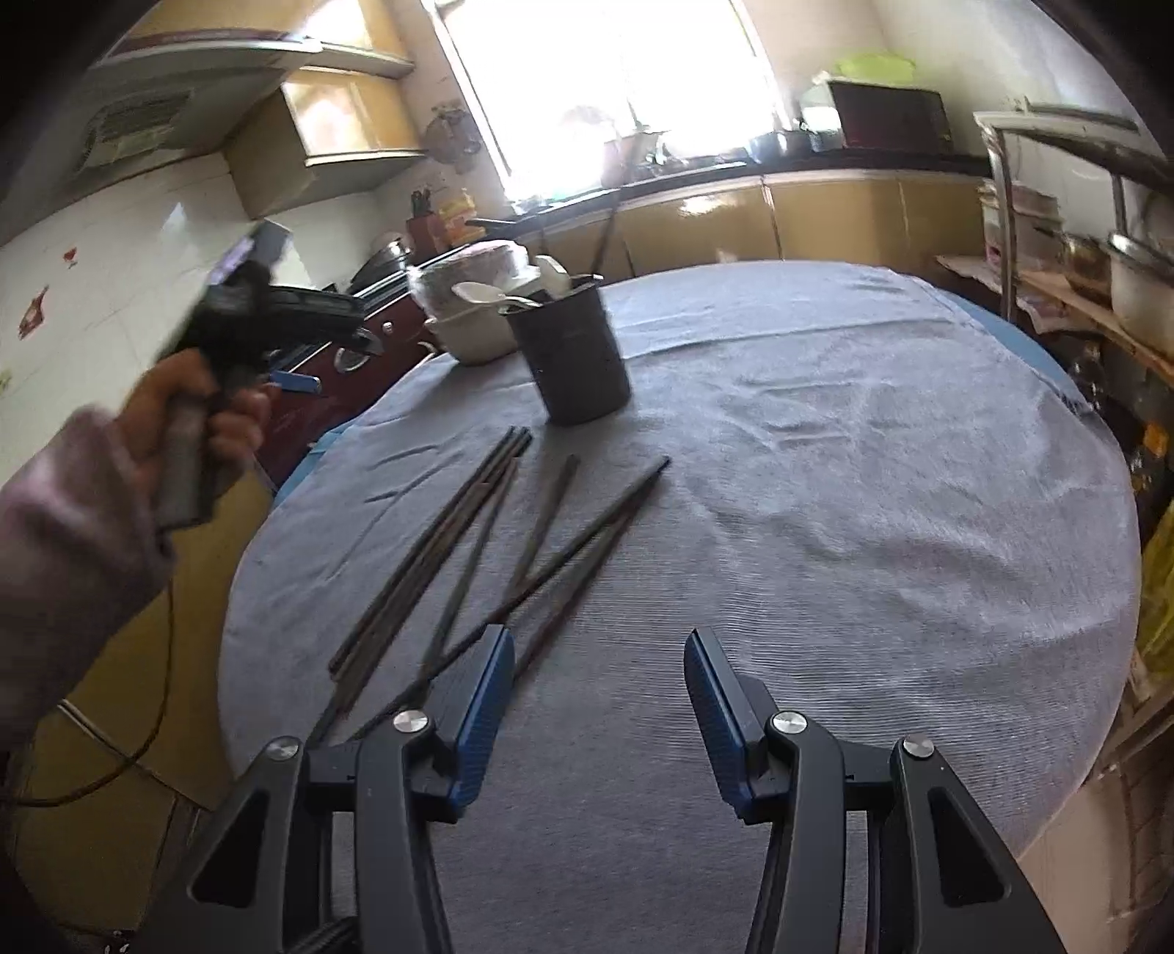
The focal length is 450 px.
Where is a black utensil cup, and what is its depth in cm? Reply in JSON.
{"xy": [571, 359], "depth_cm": 31.4}
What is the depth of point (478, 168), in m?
1.36
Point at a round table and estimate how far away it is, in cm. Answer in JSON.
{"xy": [844, 477], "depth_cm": 21.5}
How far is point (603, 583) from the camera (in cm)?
21.8
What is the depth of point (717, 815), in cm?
12.2
